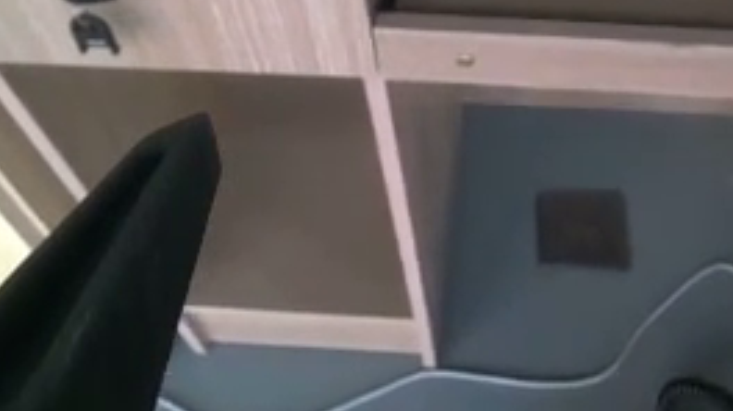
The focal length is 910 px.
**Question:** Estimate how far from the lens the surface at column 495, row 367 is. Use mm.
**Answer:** Its depth is about 1054 millimetres.

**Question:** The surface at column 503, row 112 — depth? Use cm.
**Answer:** 122.8 centimetres or so.

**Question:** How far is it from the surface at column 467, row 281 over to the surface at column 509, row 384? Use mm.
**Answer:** Approximately 138 millimetres.

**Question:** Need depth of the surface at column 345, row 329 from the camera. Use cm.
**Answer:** Somewhere near 102.8 centimetres.

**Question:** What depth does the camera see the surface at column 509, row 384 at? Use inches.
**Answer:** Maybe 41.0 inches.

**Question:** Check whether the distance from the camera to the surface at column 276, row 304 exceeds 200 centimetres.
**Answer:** Nope.

